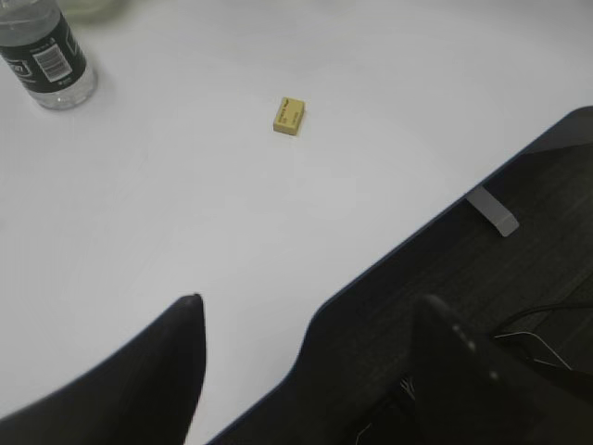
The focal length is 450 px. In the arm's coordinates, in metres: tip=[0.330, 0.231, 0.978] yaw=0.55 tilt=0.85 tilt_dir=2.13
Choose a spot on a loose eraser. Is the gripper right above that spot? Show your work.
Loose eraser: pixel (290, 116)
Where the gripper would land: (300, 433)
Offset right in the image ~ -0.012 m
Offset up in the image ~ 0.230 m
Image right, in the arm's axes = (cos(yaw), sin(yaw)) = (cos(0.55), sin(0.55)) = (0.853, 0.523)
Image up, in the arm's axes = (-sin(yaw), cos(yaw)) = (-0.523, 0.853)
Move = offset right * image right + offset up * image up = -0.012 * (0.853, 0.523) + 0.230 * (-0.523, 0.853) = (-0.131, 0.190) m
New position = tip + move = (0.330, 0.231) + (-0.131, 0.190) = (0.199, 0.421) m
Length of the move = sqrt((-0.131)**2 + 0.190**2) = 0.231 m
Lined up (within 0.02 m)? 0.231 >= 0.02, so no
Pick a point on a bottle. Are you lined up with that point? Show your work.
Bottle: pixel (42, 51)
Where the gripper would land: (300, 433)
Offset right in the image ~ -0.198 m
Offset up in the image ~ 0.235 m
Image right, in the arm's axes = (cos(yaw), sin(yaw)) = (cos(0.55), sin(0.55)) = (0.853, 0.523)
Image up, in the arm's axes = (-sin(yaw), cos(yaw)) = (-0.523, 0.853)
Move = offset right * image right + offset up * image up = -0.198 * (0.853, 0.523) + 0.235 * (-0.523, 0.853) = (-0.292, 0.097) m
New position = tip + move = (0.330, 0.231) + (-0.292, 0.097) = (0.038, 0.328) m
Length of the move = sqrt((-0.292)**2 + 0.097**2) = 0.308 m
Lined up (within 0.02 m)? 0.308 >= 0.02, so no
